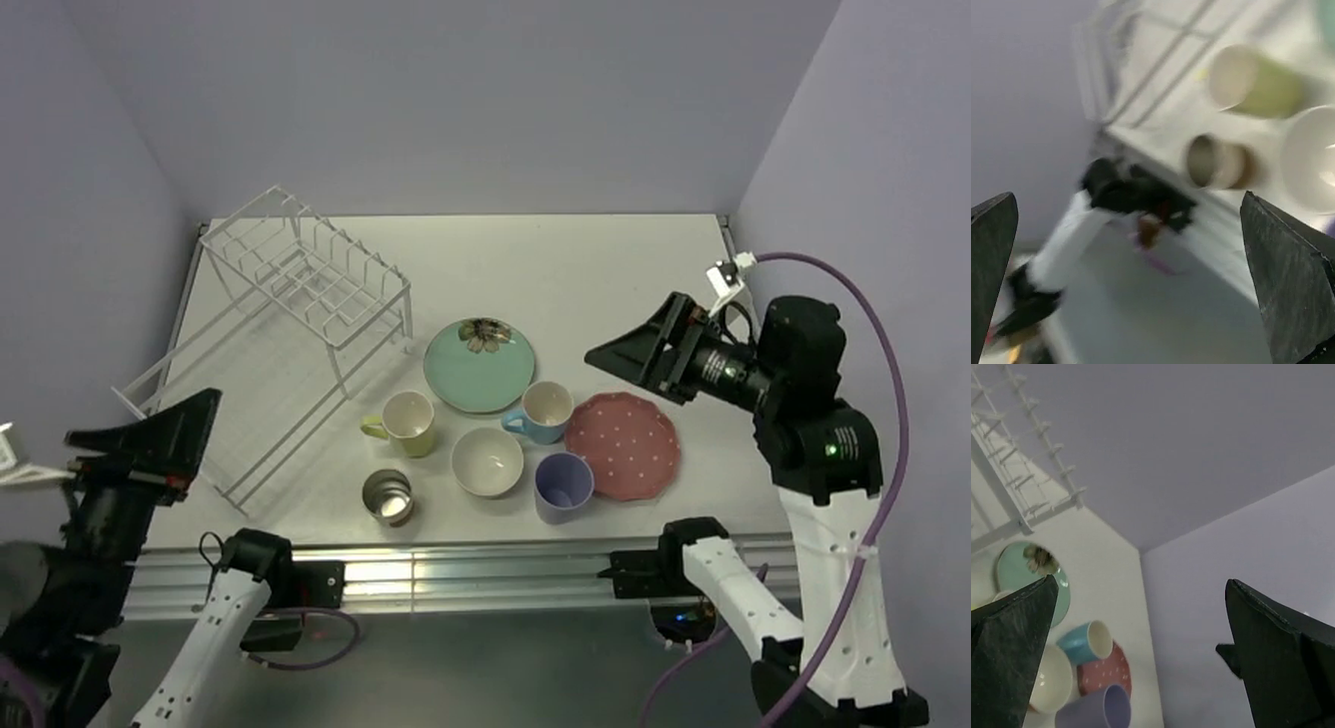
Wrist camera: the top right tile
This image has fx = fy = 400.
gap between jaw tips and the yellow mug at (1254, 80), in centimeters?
34.2
